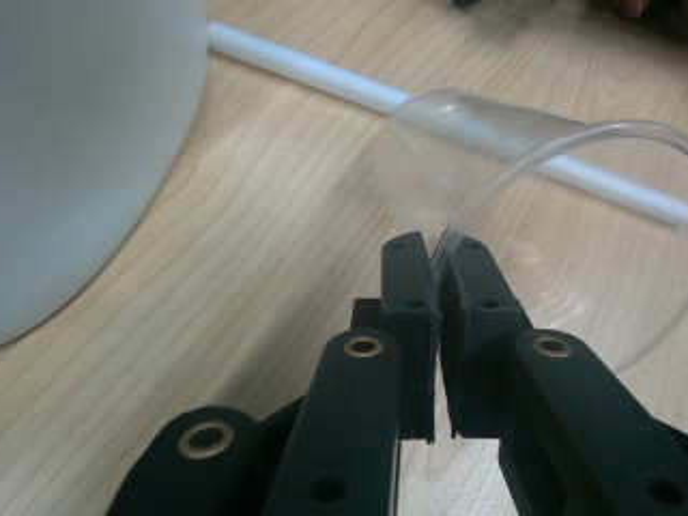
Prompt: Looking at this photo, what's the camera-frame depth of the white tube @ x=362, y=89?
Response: 207 millimeters

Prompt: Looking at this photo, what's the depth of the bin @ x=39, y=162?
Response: 121 millimeters

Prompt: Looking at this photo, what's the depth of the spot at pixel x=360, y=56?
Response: 228 millimeters

